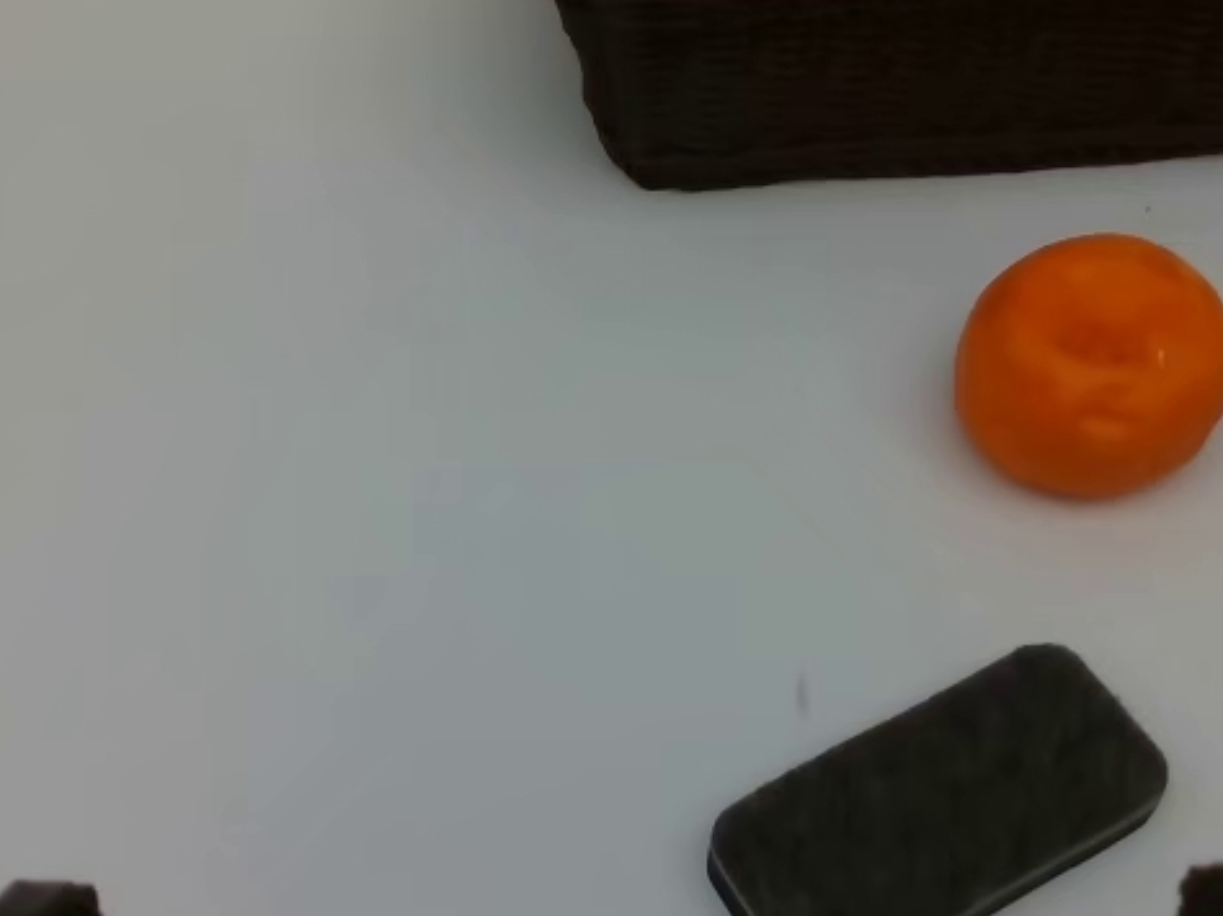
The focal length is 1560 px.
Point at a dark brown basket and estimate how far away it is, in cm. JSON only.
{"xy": [759, 50], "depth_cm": 46.5}
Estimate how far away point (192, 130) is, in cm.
53.9
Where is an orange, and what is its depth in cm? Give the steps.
Position in the image: (1097, 354)
Edge pixels: (1095, 236), (1095, 496)
Size in the image = 496 − 236 = 260 px
Actual size ≈ 7.4 cm
Depth = focal length × actual size / size in the image = 1560 × 7.4 / 260 = 44.4 cm
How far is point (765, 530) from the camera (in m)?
0.447
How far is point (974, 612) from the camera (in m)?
0.431
